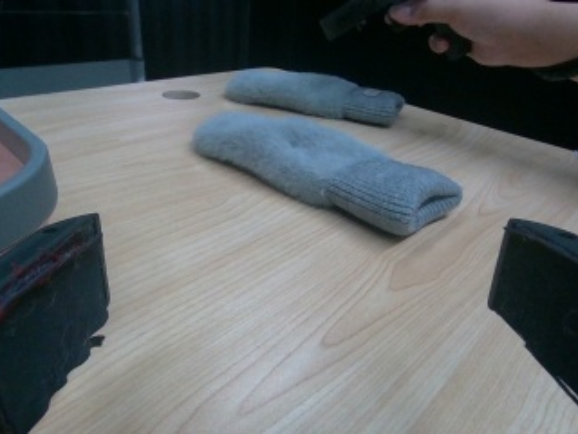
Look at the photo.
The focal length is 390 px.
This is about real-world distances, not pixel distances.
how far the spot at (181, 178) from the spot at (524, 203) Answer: Best guess: 0.278 m.
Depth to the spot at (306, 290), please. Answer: Close to 0.210 m.
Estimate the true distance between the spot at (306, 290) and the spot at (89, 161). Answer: It comes to 0.221 m.
